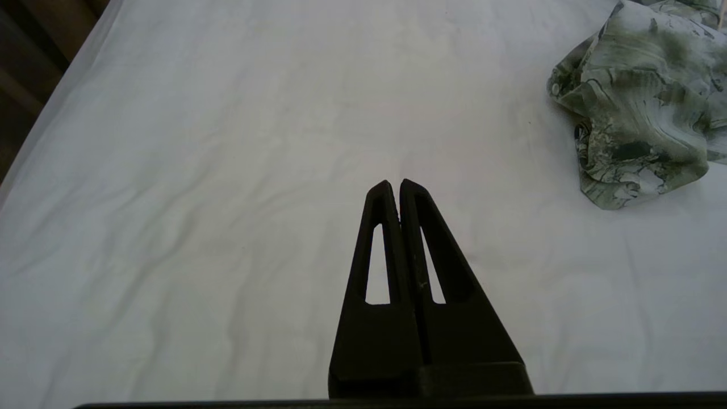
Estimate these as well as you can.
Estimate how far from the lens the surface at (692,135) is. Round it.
31 centimetres
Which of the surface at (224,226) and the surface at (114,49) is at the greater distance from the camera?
the surface at (114,49)
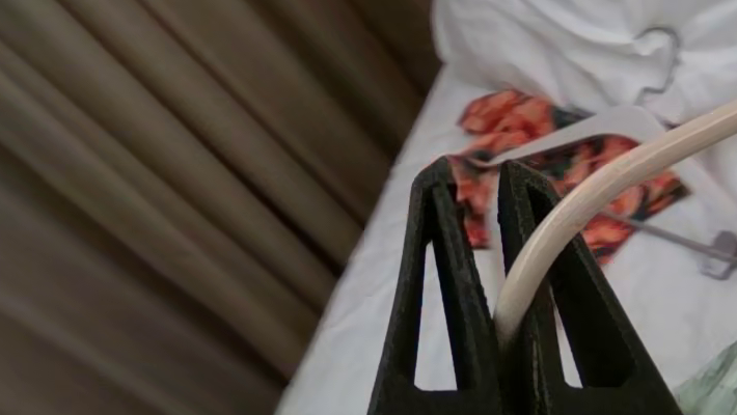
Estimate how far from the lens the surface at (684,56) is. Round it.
73 centimetres
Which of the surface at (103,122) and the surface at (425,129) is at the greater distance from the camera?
the surface at (103,122)
